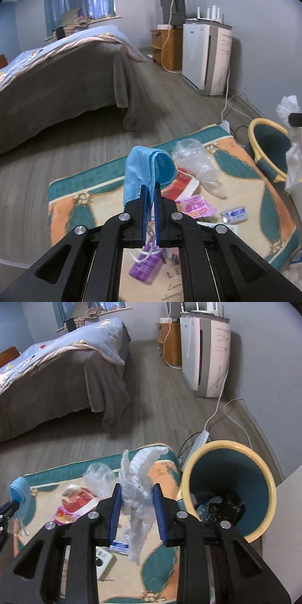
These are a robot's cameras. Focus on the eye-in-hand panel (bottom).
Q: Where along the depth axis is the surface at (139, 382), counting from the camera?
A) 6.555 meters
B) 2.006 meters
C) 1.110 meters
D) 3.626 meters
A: C
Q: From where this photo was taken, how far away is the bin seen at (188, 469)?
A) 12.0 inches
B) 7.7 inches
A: A
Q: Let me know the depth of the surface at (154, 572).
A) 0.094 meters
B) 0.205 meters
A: B
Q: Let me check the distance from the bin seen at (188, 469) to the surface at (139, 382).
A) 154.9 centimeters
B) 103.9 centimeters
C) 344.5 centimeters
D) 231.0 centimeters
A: B
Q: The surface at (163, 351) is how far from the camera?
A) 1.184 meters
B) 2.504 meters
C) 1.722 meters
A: A
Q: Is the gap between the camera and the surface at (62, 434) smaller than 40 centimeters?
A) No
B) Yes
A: A
